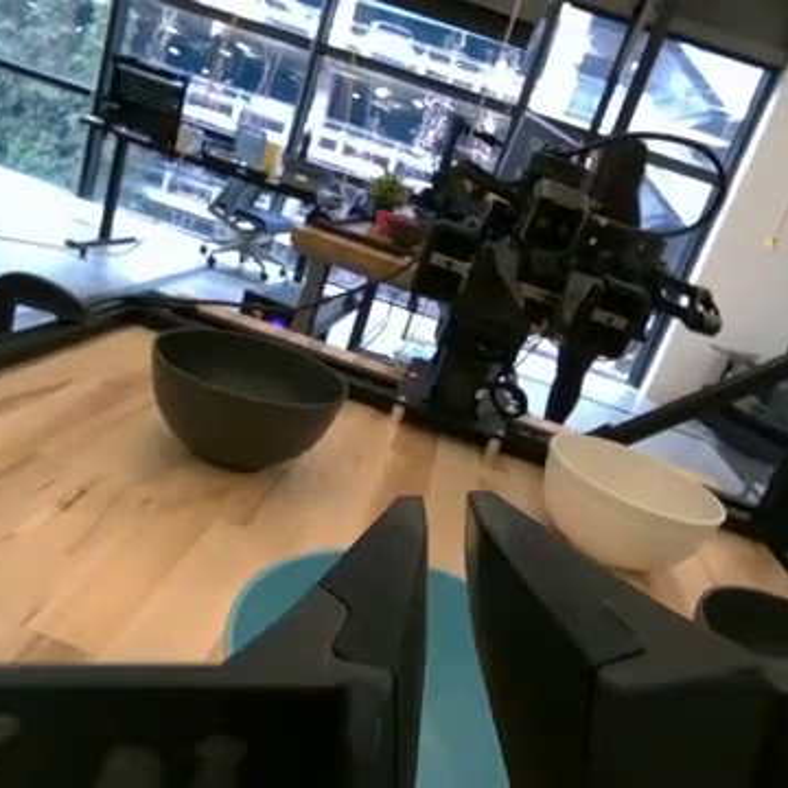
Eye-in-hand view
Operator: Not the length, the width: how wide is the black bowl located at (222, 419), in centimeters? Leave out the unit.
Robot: 12.7
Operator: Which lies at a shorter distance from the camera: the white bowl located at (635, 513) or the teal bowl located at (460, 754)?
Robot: teal bowl
